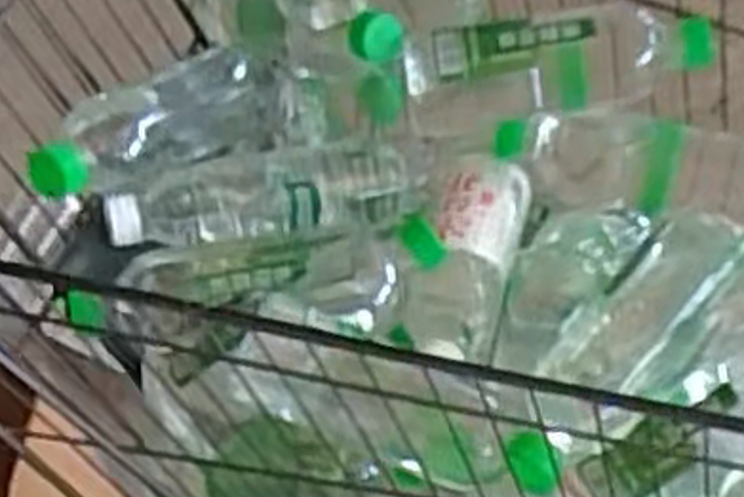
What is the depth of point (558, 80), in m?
0.800
